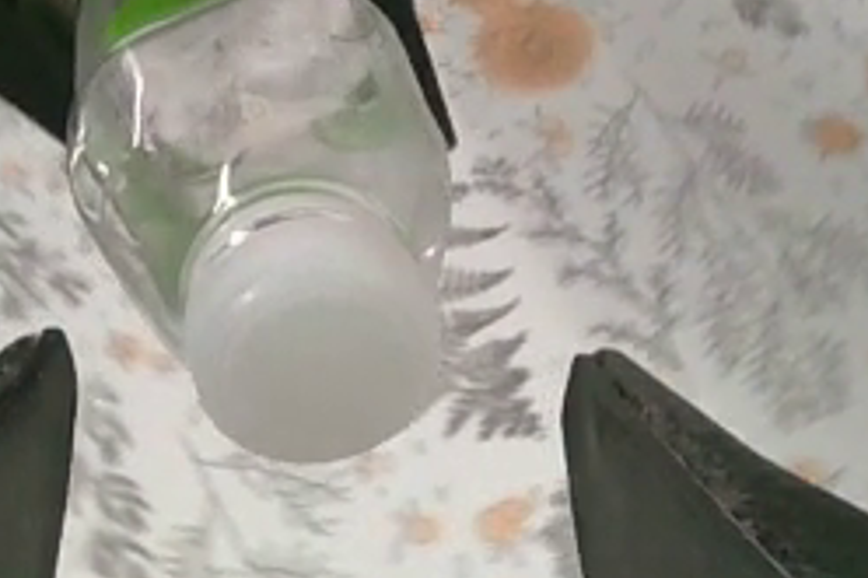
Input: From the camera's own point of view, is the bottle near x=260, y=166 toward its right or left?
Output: left
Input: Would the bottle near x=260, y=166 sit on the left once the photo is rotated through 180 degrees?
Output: no
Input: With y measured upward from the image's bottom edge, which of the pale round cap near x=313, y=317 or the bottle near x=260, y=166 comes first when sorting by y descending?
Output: the bottle
